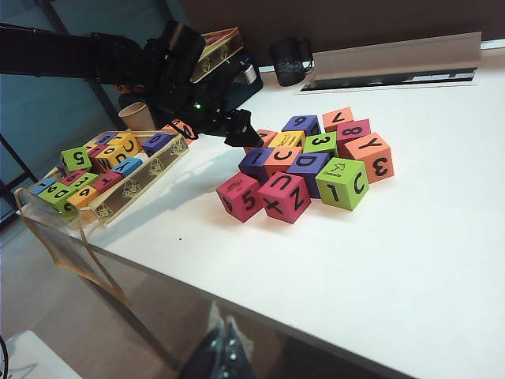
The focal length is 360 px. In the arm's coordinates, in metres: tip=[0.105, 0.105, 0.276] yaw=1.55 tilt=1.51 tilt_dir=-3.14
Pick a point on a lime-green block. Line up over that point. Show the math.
Lime-green block: at (342, 181)
Where the gripper would land: below the image
Gap right in the image: about 0.051 m
Gap up in the image: about 0.345 m
Image right, in the arm's axes = (cos(yaw), sin(yaw)) = (cos(1.55), sin(1.55)) = (0.021, 1.000)
Image up, in the arm's axes = (-sin(yaw), cos(yaw)) = (-1.000, 0.021)
Move = gap right * image right + gap up * image up = 0.051 * (0.021, 1.000) + 0.345 * (-1.000, 0.021) = (-0.344, 0.058) m
Target = tip + move = (0.105, 0.105) + (-0.344, 0.058) = (-0.239, 0.163) m
Distance to move = sqrt((-0.344)^2 + 0.058^2) = 0.349 m
Lined up already (within 0.02 m)? 0.349 >= 0.02, so no
